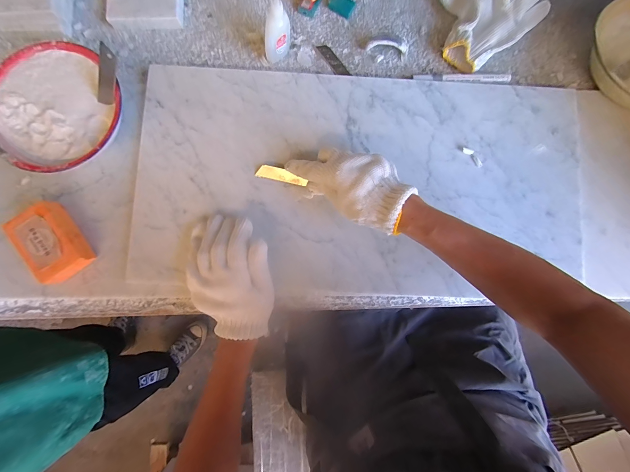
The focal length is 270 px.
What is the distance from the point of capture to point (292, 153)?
38.1cm

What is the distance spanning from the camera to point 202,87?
1.271 feet

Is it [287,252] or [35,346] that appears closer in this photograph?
[287,252]

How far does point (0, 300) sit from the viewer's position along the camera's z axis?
1.210ft

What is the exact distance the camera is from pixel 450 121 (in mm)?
395

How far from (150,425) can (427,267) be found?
4.539 ft

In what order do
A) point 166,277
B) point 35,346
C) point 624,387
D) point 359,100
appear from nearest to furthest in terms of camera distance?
point 624,387
point 166,277
point 359,100
point 35,346

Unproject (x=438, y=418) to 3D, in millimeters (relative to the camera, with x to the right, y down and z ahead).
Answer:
(159, 235, 349)

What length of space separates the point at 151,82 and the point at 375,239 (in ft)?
1.270

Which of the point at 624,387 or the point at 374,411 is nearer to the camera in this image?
the point at 624,387

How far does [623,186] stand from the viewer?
1.411ft

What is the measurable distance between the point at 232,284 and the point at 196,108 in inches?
10.17

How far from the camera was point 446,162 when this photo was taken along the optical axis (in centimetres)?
38.4

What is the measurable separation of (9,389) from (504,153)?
3.040 feet

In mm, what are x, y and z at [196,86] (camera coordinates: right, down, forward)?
(-170, -213, 388)

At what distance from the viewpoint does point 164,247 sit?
0.357 metres

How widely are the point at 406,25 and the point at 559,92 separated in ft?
0.820

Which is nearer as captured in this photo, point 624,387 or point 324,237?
point 624,387

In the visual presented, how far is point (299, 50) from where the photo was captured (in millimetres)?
422

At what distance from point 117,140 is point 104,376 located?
0.607 m

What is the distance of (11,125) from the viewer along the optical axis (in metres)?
0.351

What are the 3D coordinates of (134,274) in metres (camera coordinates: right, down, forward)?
(-0.238, 0.051, 0.358)

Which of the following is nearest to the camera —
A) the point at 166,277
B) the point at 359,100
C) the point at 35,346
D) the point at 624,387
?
the point at 624,387
